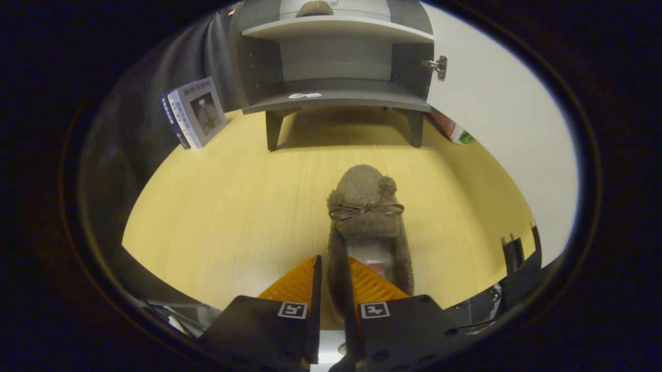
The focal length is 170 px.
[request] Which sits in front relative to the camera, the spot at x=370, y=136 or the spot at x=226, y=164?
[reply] the spot at x=226, y=164
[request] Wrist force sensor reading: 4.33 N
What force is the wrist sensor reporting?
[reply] 4.33 N
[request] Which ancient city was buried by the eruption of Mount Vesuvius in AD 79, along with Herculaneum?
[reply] Pompeii was buried by that eruption.
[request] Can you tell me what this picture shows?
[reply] A gripper with orange fingers is reaching toward a fuzzy brown slipper on a light wooden surface, with a small gray cabinet behind it.
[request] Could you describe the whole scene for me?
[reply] Through a round fisheye view, a brown fuzzy slipper with a bow sits on a pale wooden surface between the viewer and a small gray cabinet on legs. The cabinet is open at the front, and a blue and white box stands to its left. Black gripper jaws with orange pads and printed markers reach in from the bottom.
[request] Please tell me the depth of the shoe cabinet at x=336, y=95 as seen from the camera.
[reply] approx. 10.0 inches
